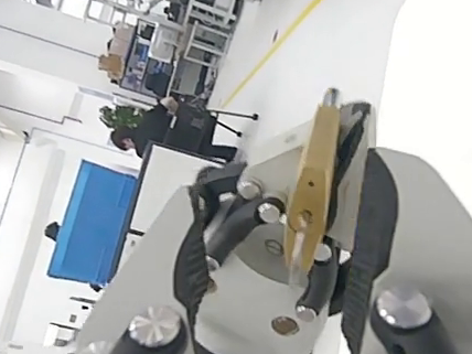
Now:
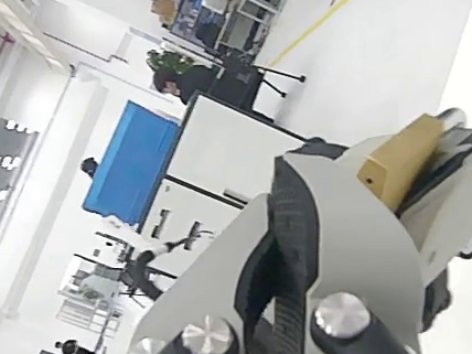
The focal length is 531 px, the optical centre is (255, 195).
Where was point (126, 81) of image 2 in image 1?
[82, 140]
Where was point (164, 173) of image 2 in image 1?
[128, 228]
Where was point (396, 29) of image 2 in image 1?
[338, 55]
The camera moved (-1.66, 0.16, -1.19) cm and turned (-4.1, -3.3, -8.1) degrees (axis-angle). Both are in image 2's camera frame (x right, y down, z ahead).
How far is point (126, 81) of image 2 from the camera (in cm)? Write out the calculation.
Same point in image 1: (82, 140)
Lens distortion: small
With the camera's turn undone = (82, 140) rotated by (4.1, 3.3, 8.1) degrees = (125, 81)
Disparity in x = 125 - 126 = -1 px, too small to triangulate
Depth by eye: about 632.7 cm
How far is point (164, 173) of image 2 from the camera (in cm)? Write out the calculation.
Same point in image 1: (128, 228)
Lens distortion: small
With the camera's turn undone = (128, 228) rotated by (4.1, 3.3, 8.1) degrees = (159, 174)
Disparity in x = 159 - 164 = -5 px, too small to triangulate
Depth by eye: about 166.3 cm
